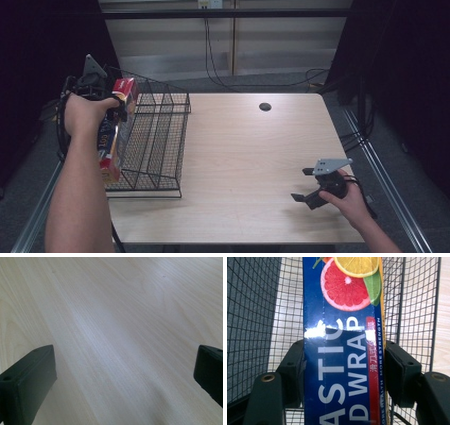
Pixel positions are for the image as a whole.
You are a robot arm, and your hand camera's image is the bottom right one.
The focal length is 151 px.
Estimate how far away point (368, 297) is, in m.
0.08
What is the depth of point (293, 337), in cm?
30.8
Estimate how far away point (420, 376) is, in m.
0.07
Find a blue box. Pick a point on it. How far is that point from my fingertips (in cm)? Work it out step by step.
Where the fingertips would meet: pixel (341, 349), depth ~ 11.2 cm
Blue box: pixel (342, 344), depth ~ 8.2 cm
Ahead = object depth - fingertip depth = 8.2 - 11.2 = -3.0 cm
Right of the fingertips ~ -0.3 cm
Down from the fingertips ~ -0.5 cm
Total distance = sqrt(ahead**2 + right**2 + down**2) = sqrt((-3.0)**2 + (-0.3)**2 + (-0.5)**2) = 3.1 cm
